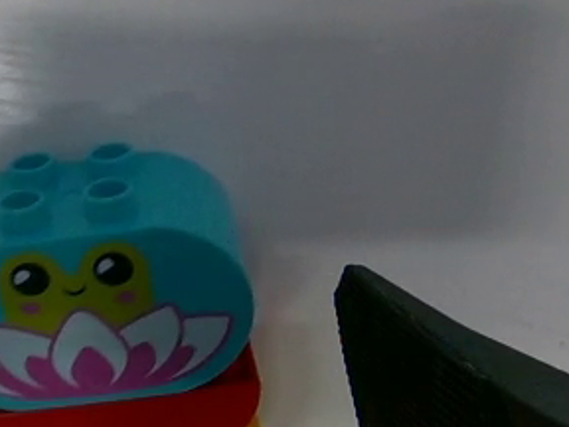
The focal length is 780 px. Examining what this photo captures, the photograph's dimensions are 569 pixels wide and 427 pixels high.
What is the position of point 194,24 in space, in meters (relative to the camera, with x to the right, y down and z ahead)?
(-0.017, -0.036, 0.147)

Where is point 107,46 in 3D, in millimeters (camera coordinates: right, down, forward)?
(-34, -32, 145)

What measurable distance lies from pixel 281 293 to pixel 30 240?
6.8cm

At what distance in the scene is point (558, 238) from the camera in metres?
0.19

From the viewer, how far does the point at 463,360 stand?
10.3 cm

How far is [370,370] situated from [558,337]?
0.273ft

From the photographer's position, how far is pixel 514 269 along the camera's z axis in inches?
7.43

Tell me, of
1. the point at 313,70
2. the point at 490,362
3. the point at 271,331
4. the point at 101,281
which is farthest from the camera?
the point at 271,331

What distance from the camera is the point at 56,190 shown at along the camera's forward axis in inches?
5.67

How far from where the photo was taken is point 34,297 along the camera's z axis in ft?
0.44

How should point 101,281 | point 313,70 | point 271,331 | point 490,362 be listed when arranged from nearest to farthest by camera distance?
point 490,362 → point 101,281 → point 313,70 → point 271,331

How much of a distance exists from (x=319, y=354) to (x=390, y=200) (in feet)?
0.14

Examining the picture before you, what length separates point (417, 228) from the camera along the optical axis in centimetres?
17.9

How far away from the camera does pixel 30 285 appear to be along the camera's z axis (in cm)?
13.3

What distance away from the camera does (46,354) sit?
140mm

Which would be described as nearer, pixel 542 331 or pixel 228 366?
pixel 228 366

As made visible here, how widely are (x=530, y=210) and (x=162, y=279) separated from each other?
8.8 centimetres

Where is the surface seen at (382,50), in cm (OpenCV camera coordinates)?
(1.9, -3.2, 15.6)

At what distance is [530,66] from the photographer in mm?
164

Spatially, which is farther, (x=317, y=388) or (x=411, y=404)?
(x=317, y=388)

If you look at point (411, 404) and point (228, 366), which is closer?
point (411, 404)

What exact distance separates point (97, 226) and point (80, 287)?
1.2 centimetres

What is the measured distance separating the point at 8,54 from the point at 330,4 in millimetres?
63
